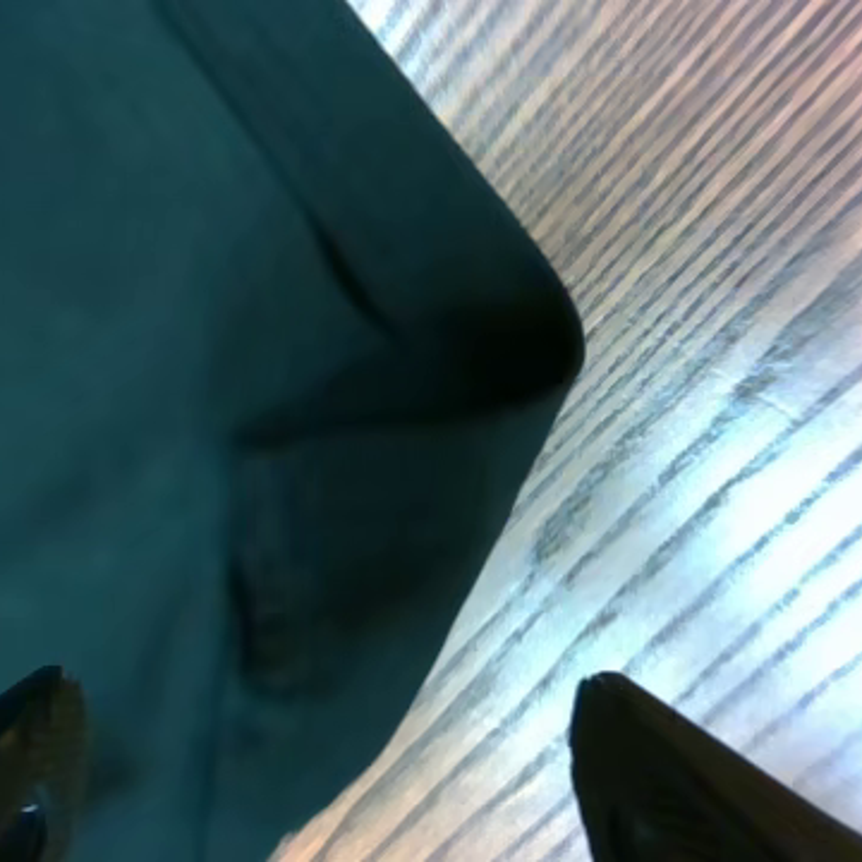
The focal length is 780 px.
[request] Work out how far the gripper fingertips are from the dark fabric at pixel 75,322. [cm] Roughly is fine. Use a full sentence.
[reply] The straight-line distance between the gripper tips and the dark fabric at pixel 75,322 is 9 centimeters.
